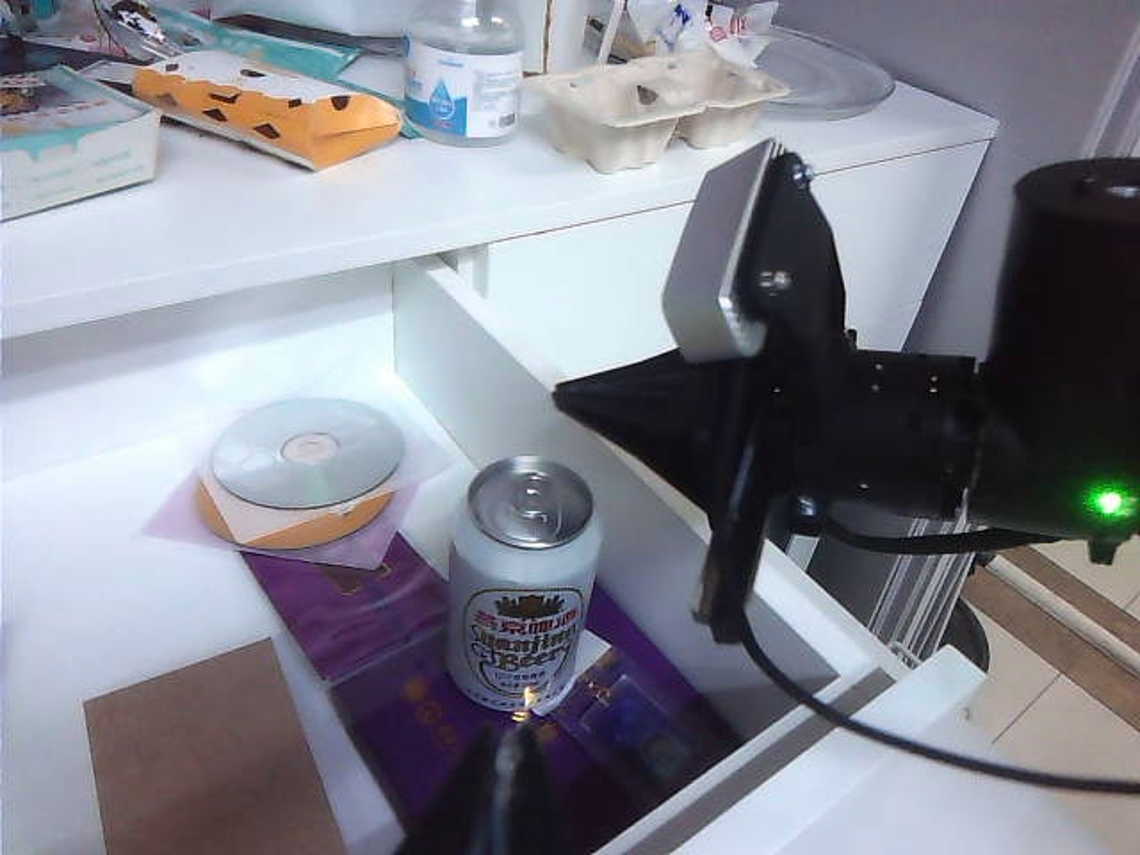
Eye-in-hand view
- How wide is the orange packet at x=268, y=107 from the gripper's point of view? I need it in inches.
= 2.1
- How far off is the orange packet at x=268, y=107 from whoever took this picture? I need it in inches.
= 19.9
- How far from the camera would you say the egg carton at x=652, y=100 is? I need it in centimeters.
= 61.5
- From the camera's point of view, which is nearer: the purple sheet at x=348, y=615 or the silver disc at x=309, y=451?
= purple sheet
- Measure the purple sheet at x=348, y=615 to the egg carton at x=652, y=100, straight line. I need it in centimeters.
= 43.1
